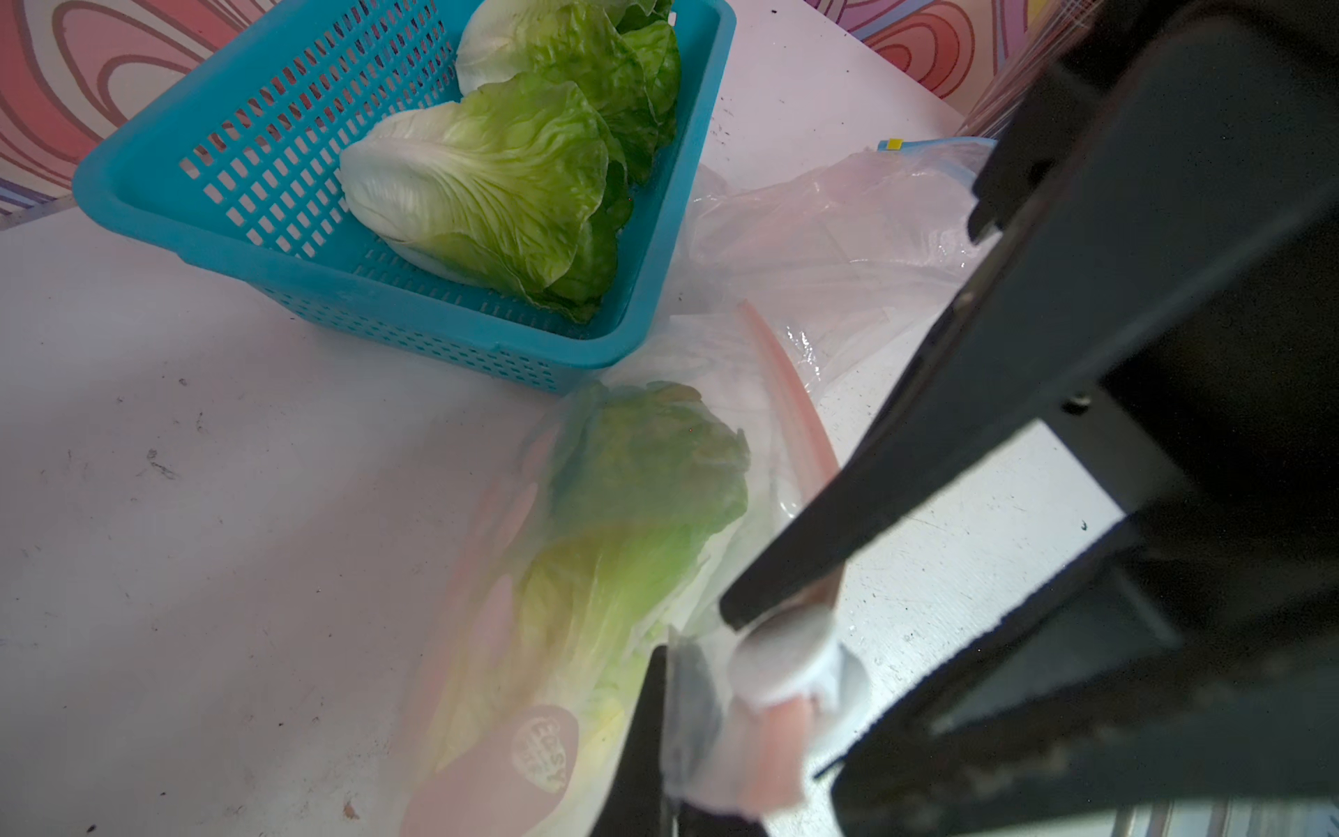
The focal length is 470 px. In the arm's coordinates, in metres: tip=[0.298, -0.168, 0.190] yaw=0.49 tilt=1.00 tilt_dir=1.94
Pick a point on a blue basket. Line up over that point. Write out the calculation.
Blue basket: pixel (304, 280)
Spot straight below the gripper: (613, 691)
Offset right in the picture ≈ -0.153 m
Offset up in the picture ≈ 0.147 m
Picture right, in the arm's axes = (cos(yaw), sin(yaw)) = (cos(0.49), sin(0.49)) = (0.882, 0.471)
Picture up, in the arm's axes = (-sin(yaw), cos(yaw)) = (-0.471, 0.882)
Move = offset right × picture right + offset up × picture up = -0.153 × (0.882, 0.471) + 0.147 × (-0.471, 0.882) = (-0.204, 0.058) m
New position = tip + move = (0.298, -0.168) + (-0.204, 0.058) = (0.094, -0.110) m
Distance to move = √((-0.204)² + 0.058²) = 0.212 m
Lined up to begin with (within 0.02 m)? 0.212 ≥ 0.02, so no
